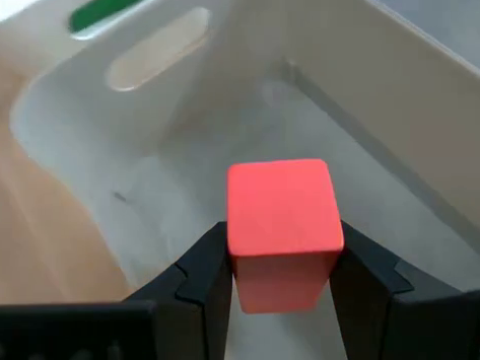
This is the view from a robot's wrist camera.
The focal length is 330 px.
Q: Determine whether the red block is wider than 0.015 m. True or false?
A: true
